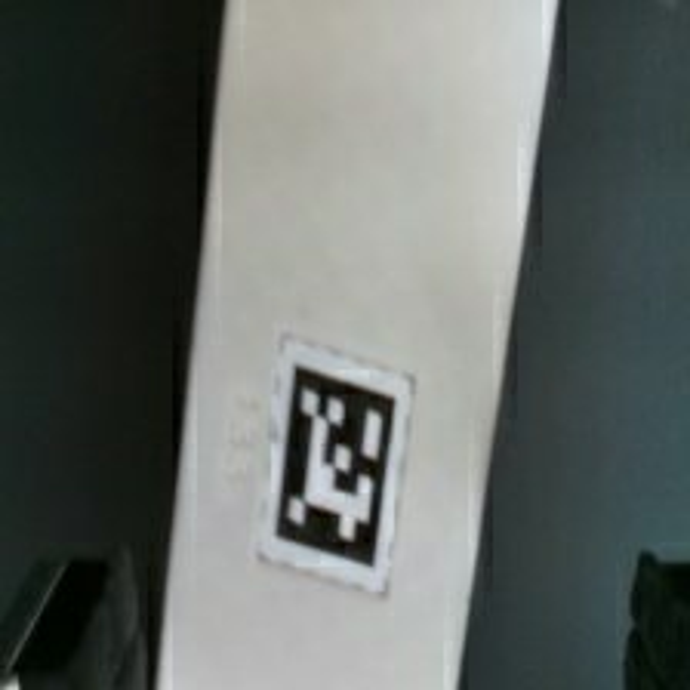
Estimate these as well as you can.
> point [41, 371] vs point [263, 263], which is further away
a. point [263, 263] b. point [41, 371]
b
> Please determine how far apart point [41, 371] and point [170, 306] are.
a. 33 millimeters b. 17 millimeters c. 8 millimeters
a
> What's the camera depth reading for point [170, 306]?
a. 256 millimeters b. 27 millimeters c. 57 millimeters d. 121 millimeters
d
